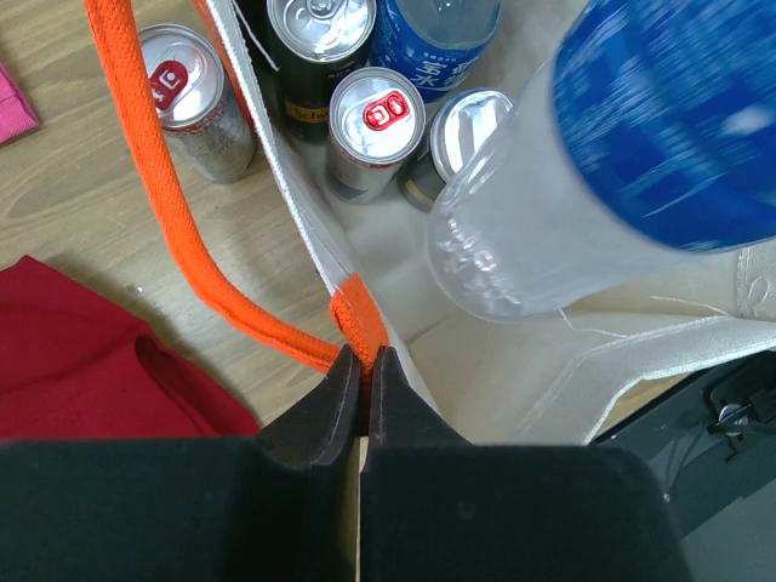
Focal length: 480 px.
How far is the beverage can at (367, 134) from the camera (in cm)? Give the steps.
Real size ≈ 4.8 cm
Opposite edges: (330, 131), (420, 140)
Size in pixels = √((420 − 330)² + (140 − 131)²) = 90 px
Distance from the camera = focal length × real size / size in pixels = 480 × 4.8 / 90 = 25.6 cm
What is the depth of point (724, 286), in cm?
18.1
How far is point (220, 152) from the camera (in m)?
0.294
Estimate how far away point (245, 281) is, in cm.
37.2
